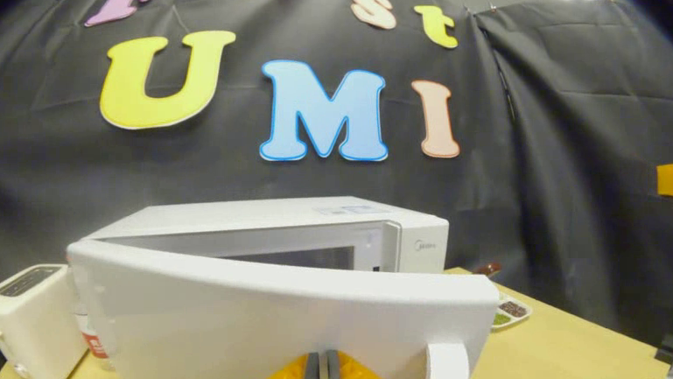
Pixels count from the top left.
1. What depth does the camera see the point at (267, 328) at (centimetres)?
~12.1 cm
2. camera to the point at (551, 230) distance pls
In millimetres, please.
~831 mm
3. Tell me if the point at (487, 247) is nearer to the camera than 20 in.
No
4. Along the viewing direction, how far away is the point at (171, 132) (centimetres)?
~55.0 cm
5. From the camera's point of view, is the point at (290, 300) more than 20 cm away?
No
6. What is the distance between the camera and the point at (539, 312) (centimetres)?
~50.2 cm
